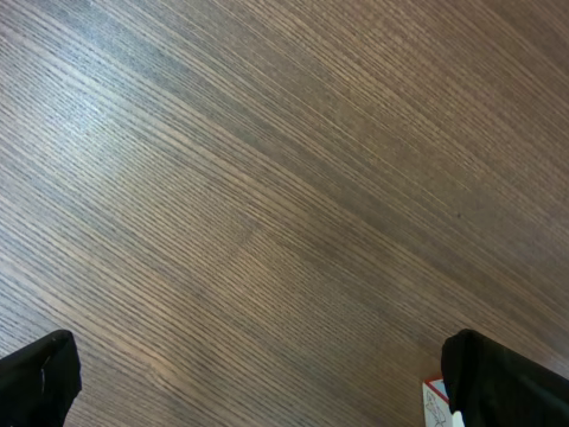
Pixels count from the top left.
Is the gap between the camera and the point at 202,43 smaller than 89 mm? Write 1 for yes and 0 for no.
0
From this vantage point, how far off is the point at 291,155 (millimeters)?
About 205 mm from the camera.
At what distance from the camera does the point at 51,252 appear (millimeters)?
186 mm from the camera.
Less than 100 mm from the camera: is that where the point at 254,229 is? Write 1 for yes and 0 for no.
0
Tell me the distance from the camera to the point at 125,123. [millimeters]
Approximately 188 mm.
the point at 198,146 further than 370 mm from cam
Write 1 for yes and 0 for no.
0
Checking: how far is the point at 162,171 from my camera right now (millimeters)?
About 193 mm.
